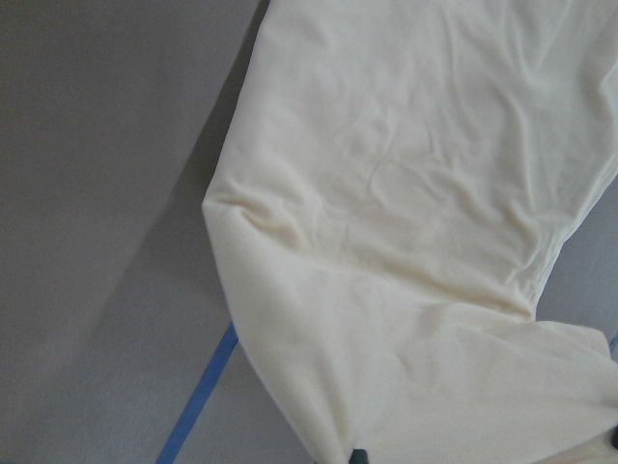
For the spot at pixel column 78, row 94 versus the spot at pixel column 421, row 168, the deeper object is the spot at pixel column 421, row 168.
The spot at pixel column 210, row 226 appears at a camera distance of 0.227 m.
The spot at pixel column 196, row 39 has a depth from the camera of 0.237 m.
The spot at pixel column 515, row 16 sits 0.330 m from the camera.
The spot at pixel column 600, row 198 appears at a camera distance of 0.436 m.
The spot at pixel column 358, row 31 lies at roughly 0.273 m from the camera.
